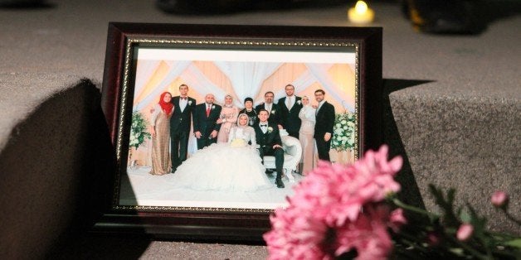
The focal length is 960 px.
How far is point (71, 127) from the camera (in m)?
1.12
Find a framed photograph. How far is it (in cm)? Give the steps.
Location: (209, 122)
Edge pixels: (107, 172), (381, 60)
Apparent size = sqrt((381 - 107)^2 + (172 - 60)^2) = 296 px
Real size ≈ 35.6 cm
Distance from the camera = focal length * real size / apparent size = 960 * 35.6 / 296 = 115.5 cm
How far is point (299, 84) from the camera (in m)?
1.16
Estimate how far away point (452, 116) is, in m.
1.18
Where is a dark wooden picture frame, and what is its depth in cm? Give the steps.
Location: (224, 40)
Edge pixels: (107, 172), (381, 31)
Apparent size = sqrt((381 - 107)^2 + (172 - 31)^2) = 308 px
Real size ≈ 36.9 cm
Distance from the camera = focal length * real size / apparent size = 960 * 36.9 / 308 = 115.0 cm
